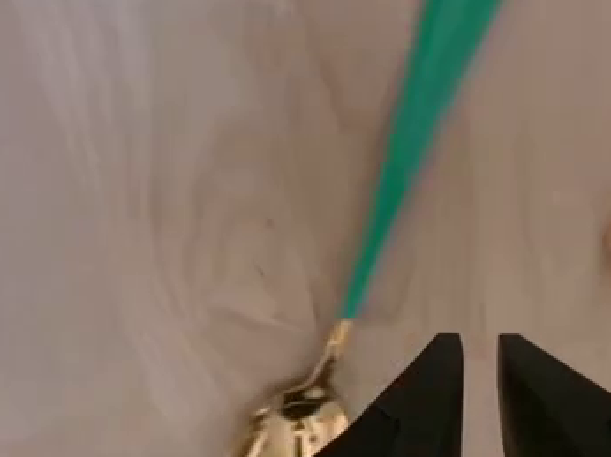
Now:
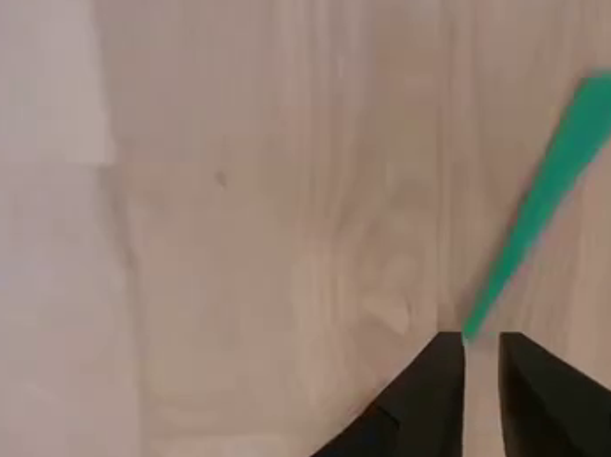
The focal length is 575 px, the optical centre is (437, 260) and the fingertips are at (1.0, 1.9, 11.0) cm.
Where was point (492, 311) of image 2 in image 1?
[376, 276]
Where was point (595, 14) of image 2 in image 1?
out of view
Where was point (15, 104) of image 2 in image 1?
out of view
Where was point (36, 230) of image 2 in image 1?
out of view
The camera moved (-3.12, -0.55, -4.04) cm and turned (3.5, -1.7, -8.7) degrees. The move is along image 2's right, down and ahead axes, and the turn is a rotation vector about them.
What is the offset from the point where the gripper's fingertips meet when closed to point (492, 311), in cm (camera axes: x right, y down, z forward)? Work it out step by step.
Same point in image 1: (376, 276)
Lens distortion: small
With the camera's turn undone = (376, 276) rotated by (-3.5, 1.7, 8.7) degrees = (389, 303)
Disparity in x = 389 - 492 = -103 px
Pixels from centre = 389 - 437 = -48 px
Depth = (focal length * move right - pixels from centre * move ahead) / disparity = (575 * (-3.12) - (-48) * (-4.04)) / (-103) = (-1794 - 193.92) / (-103) = -1987.92 / (-103) = 19.3 cm
Right of the camera = (x - centre x) * depth / focal length = (492 - 437) * 19.3 / 575 = 1.8 cm
Down from the camera = (y - centre y) * depth / focal length = (311 - 260) * 19.3 / 575 = 1.7 cm
Offset = (right, down, depth) - fingertips = (1.8, 1.7, 19.3) - (1.0, 1.9, 11.0) = (0.8, -0.2, 8.3) cm
Between the fingers? no
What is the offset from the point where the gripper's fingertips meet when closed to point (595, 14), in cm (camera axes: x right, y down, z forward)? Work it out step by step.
Same point in image 1: out of view, so can't triangulate
Depth ~ 17.3 cm
Right of the camera = (x - centre x) * depth / focal length = (595 - 437) * 17.3 / 575 = 4.8 cm
Down from the camera = (y - centre y) * depth / focal length = (14 - 260) * 17.3 / 575 = -7.4 cm
Offset = (right, down, depth) - fingertips = (4.8, -7.4, 17.3) - (1.0, 1.9, 11.0) = (3.8, -9.3, 6.3) cm
Between the fingers? no
